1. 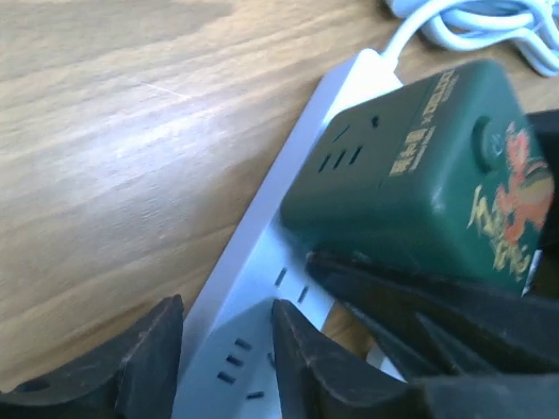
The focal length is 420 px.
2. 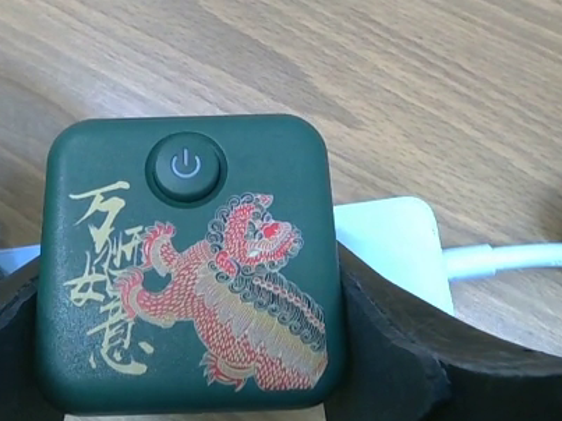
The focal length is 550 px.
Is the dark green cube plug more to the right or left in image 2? left
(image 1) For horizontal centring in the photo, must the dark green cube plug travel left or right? left
